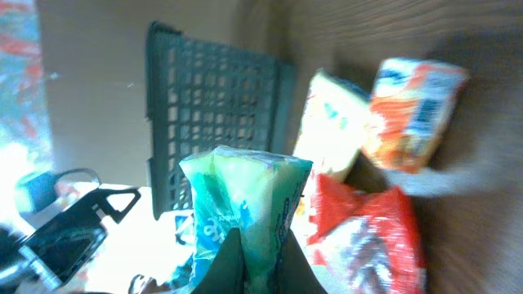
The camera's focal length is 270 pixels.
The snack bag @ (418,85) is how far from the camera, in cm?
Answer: The z-distance from the camera to the snack bag @ (418,85) is 16.0 cm.
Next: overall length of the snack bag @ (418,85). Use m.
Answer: The estimate for the length of the snack bag @ (418,85) is 0.073 m.
